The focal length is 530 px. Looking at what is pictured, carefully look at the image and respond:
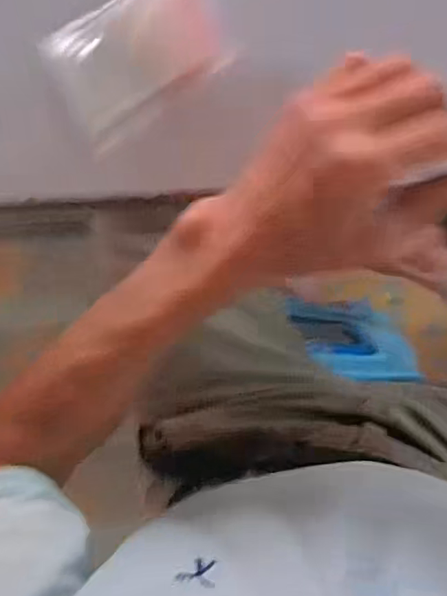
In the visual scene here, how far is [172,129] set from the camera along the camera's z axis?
37.6cm

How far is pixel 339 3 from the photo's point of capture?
0.390m

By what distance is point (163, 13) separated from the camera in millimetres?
345

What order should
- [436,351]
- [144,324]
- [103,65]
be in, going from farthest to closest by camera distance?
[436,351] > [103,65] > [144,324]

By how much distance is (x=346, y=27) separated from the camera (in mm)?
399

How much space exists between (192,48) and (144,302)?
0.561ft

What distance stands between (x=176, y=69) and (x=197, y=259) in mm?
142

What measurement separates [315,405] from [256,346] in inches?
3.33

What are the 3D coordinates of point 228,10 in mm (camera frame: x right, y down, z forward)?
(4, -186, 365)

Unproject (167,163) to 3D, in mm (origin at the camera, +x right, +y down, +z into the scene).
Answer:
(-39, -93, 384)

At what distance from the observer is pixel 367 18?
0.399 metres

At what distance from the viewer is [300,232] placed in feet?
0.871

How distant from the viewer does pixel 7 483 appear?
0.301 meters

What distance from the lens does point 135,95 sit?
358 mm

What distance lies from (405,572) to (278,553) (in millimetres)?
70

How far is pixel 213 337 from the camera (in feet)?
1.656

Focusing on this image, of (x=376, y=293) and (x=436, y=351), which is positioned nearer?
(x=436, y=351)

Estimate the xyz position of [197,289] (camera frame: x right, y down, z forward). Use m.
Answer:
(-0.015, -0.004, 0.297)

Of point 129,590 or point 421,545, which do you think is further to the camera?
point 421,545

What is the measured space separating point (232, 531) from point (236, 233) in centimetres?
17.4

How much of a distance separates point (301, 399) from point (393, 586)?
201mm

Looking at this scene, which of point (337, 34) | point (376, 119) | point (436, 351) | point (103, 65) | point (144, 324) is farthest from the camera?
point (436, 351)

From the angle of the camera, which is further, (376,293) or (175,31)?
(376,293)
